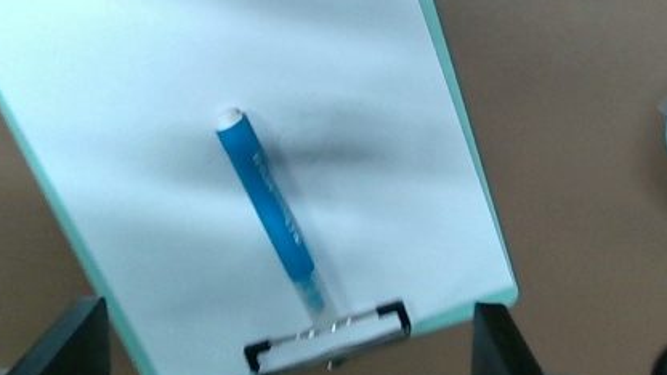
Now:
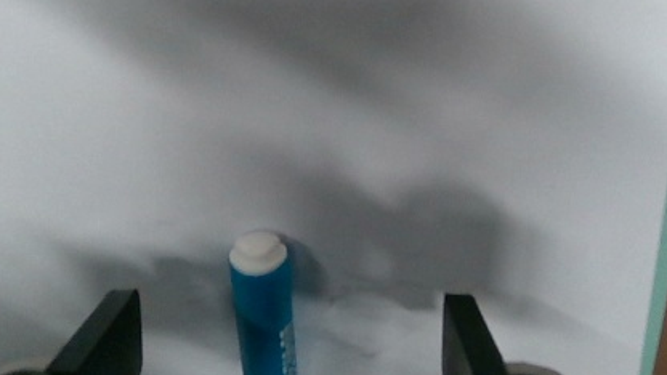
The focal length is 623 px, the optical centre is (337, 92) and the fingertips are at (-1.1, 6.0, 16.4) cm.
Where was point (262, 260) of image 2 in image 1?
[230, 122]
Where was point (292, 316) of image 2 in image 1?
[260, 148]
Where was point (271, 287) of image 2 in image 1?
[238, 134]
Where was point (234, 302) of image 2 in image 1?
[224, 148]
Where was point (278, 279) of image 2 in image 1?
[241, 129]
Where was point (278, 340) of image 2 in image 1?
[253, 162]
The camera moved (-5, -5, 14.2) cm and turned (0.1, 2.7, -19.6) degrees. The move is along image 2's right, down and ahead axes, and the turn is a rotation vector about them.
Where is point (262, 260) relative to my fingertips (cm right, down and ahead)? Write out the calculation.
Same point in image 1: (230, 122)
Lens distortion: small
Corrected for the turn = (230, 122) rotated by (-0.1, -2.7, 19.6) degrees = (196, 80)
Parallax in y = 80 - 260 = -180 px
Pixels from centre = 80 - 92 = -12 px
Depth = (focal length × move down - pixels from centre × move ahead) / parallax = (623 × (-5) - (-12) × 14.2) / (-180) = (-3115 - (-170.4)) / (-180) = -2944.6 / (-180) = 16.4 cm
Right of the camera = (x - centre x) × depth / focal length = (262 - 337) × 16.4 / 623 = -2.0 cm
Down from the camera = (y - centre y) × depth / focal length = (260 - 92) × 16.4 / 623 = 4.4 cm
Offset = (right, down, depth) - fingertips = (-2.0, 4.4, 16.4) - (-1.1, 6.0, 16.4) = (-0.9, -1.6, 0.0) cm
Would the fingertips close on that exact spot? maybe
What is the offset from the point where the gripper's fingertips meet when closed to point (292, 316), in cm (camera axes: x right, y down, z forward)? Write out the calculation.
Same point in image 1: (260, 148)
Lens distortion: small
Corrected for the turn = (260, 148) rotated by (-0.1, -2.7, 19.6) degrees = (216, 115)
Parallax in y = 115 - 316 = -201 px
Pixels from centre = 115 - 92 = 23 px
Depth = (focal length × move down - pixels from centre × move ahead) / parallax = (623 × (-5) - 23 × 14.2) / (-201) = (-3115 - 326.6) / (-201) = -3441.6 / (-201) = 17.1 cm
Right of the camera = (x - centre x) × depth / focal length = (292 - 337) × 17.1 / 623 = -1.2 cm
Down from the camera = (y - centre y) × depth / focal length = (316 - 92) × 17.1 / 623 = 6.1 cm
Offset = (right, down, depth) - fingertips = (-1.2, 6.1, 17.1) - (-1.1, 6.0, 16.4) = (-0.1, 0.1, 0.7) cm
Would the fingertips close on that exact spot? maybe
